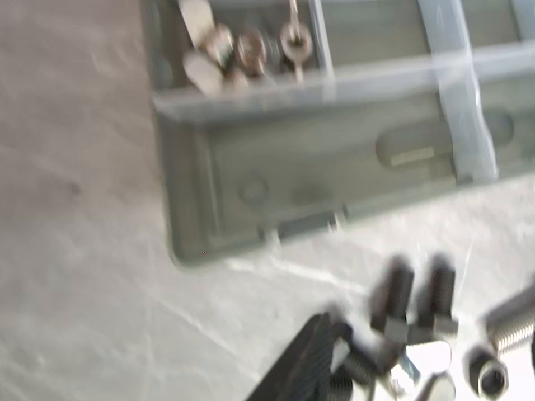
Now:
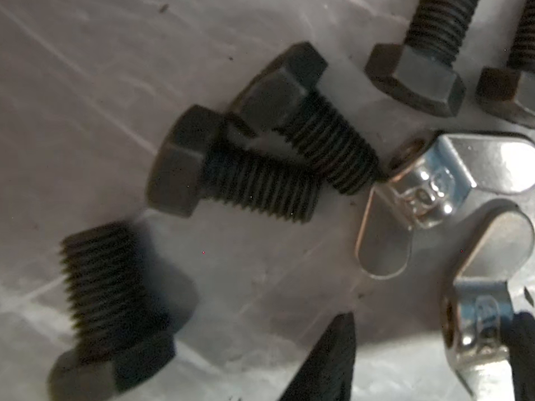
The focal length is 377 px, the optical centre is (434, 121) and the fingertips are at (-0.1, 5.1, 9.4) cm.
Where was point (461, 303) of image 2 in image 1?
out of view
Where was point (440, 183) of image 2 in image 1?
[407, 374]
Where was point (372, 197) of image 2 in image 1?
[376, 386]
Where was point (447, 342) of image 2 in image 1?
out of view
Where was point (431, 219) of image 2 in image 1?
[405, 392]
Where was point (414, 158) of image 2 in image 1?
[393, 364]
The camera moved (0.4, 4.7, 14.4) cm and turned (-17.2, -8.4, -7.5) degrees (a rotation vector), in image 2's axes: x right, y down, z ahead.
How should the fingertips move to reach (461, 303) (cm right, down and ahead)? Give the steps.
Same point in image 1: out of view, so can't triangulate
Depth by eye ≈ 10.2 cm
Right of the camera ≈ 0.7 cm
Down from the camera ≈ 4.6 cm
From the fingertips = (right, down, depth) − fingertips = (0.7, 4.6, 10.2) − (-0.1, 5.1, 9.4) = (0.8, -0.5, 0.8) cm
Between the fingers? maybe
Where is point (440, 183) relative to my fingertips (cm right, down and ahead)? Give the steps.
Same point in image 1: (407, 374)
Lens distortion: small, but non-square pixels can throw off triangulation
Depth by eye ≈ 9.1 cm
Right of the camera = (x − centre x) × depth / focal length = (440 − 434) × 9.1 / 377 = 0.1 cm
Down from the camera = (y − centre y) × depth / focal length = (183 − 121) × 9.1 / 377 = 1.5 cm
From the fingertips = (right, down, depth) − fingertips = (0.1, 1.5, 9.1) − (-0.1, 5.1, 9.4) = (0.2, -3.6, -0.3) cm
Between the fingers? no
